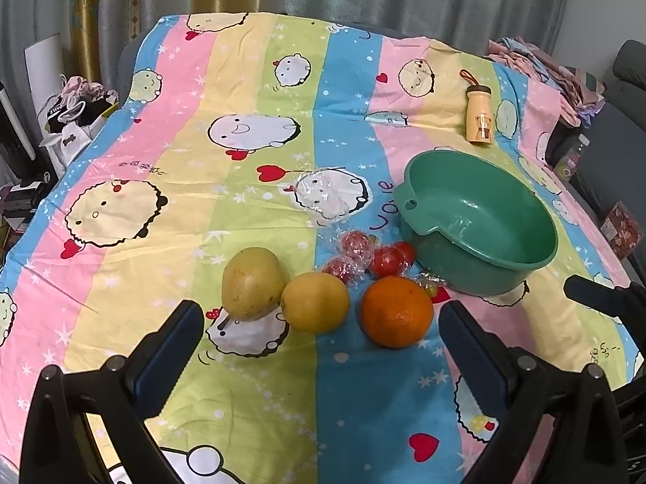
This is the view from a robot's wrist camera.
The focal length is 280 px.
Question: To pick up the greenish-yellow pear-like fruit, how wide is it across in millimetres?
Answer: 54

Question: whats closer to the camera the greenish-yellow pear-like fruit or the tablecloth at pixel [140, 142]
Answer: greenish-yellow pear-like fruit

Question: What is the direct line distance between the tablecloth and the greenish-yellow pear-like fruit at pixel [254, 282] in millimetres?
Answer: 379

